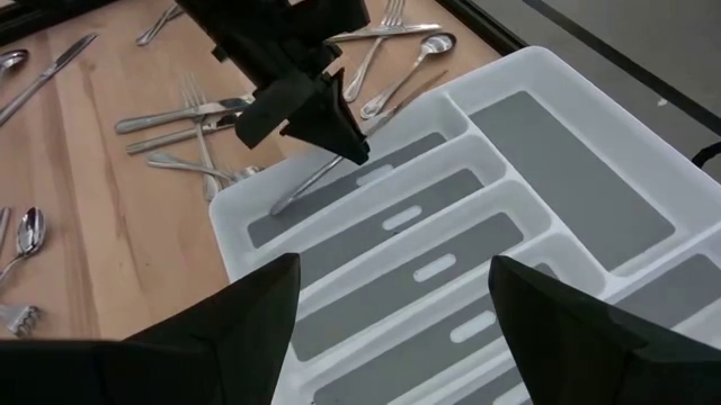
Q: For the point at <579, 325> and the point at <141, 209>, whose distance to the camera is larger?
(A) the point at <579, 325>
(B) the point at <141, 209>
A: B
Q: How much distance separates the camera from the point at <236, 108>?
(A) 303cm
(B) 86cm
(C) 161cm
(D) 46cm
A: D
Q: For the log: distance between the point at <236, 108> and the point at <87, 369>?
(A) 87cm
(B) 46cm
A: B
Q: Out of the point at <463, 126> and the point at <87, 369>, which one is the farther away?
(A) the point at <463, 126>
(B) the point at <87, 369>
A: A
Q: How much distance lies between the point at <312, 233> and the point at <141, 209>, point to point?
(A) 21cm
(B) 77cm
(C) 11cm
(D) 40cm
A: A
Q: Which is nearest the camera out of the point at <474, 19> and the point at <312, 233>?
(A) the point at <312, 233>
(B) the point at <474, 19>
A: A
